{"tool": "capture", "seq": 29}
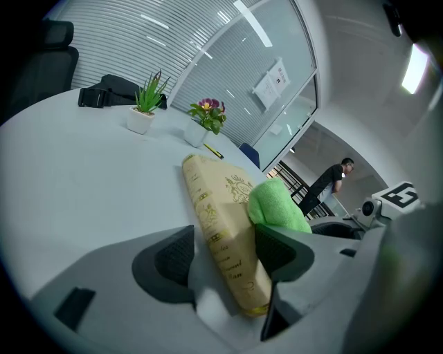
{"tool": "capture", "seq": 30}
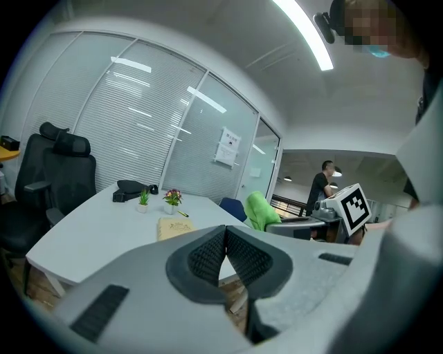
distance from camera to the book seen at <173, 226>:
387 mm
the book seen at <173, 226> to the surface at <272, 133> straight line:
2426 mm
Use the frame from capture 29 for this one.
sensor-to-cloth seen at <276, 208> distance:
86 mm
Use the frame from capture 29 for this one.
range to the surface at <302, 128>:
1395 mm
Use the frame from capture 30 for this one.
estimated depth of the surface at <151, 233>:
345 mm
